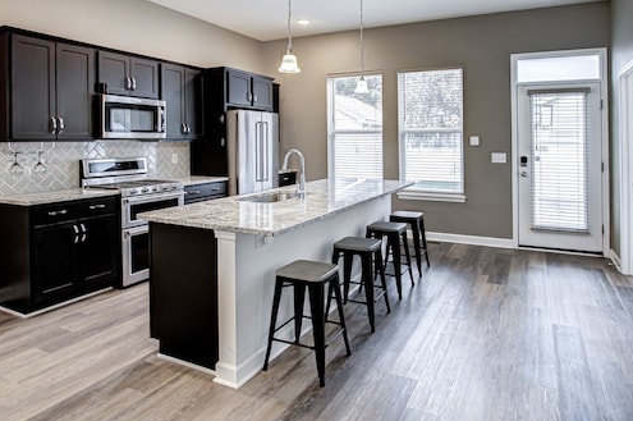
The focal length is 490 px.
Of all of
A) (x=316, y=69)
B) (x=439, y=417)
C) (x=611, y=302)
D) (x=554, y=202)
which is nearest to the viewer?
(x=439, y=417)

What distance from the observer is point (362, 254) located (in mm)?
3633

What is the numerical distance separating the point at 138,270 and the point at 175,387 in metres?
2.28

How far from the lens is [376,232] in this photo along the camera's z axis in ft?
14.4

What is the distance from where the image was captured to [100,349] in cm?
321

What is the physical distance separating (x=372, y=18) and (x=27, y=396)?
18.5ft

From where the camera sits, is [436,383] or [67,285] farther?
[67,285]

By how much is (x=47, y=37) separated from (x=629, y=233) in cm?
567

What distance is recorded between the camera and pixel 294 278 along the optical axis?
9.26ft

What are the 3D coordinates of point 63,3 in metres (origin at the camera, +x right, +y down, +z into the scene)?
(-2.37, -1.93, 4.69)

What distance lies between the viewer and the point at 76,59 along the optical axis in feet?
14.6

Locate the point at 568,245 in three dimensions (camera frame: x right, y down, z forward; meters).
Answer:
(3.09, 0.43, 5.91)

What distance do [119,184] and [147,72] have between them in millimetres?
1241

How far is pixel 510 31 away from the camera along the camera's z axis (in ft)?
19.9

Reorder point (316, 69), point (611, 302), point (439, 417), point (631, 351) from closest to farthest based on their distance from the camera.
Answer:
point (439, 417) < point (631, 351) < point (611, 302) < point (316, 69)

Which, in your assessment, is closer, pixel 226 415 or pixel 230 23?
pixel 226 415

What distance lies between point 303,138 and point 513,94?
3.05 meters

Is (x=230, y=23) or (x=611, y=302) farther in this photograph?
(x=230, y=23)

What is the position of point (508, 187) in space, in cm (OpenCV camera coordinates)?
(245, -29, 618)

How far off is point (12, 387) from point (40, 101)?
2.44 metres

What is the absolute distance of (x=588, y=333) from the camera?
11.1ft

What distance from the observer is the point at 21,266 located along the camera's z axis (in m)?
3.91

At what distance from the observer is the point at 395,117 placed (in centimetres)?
684
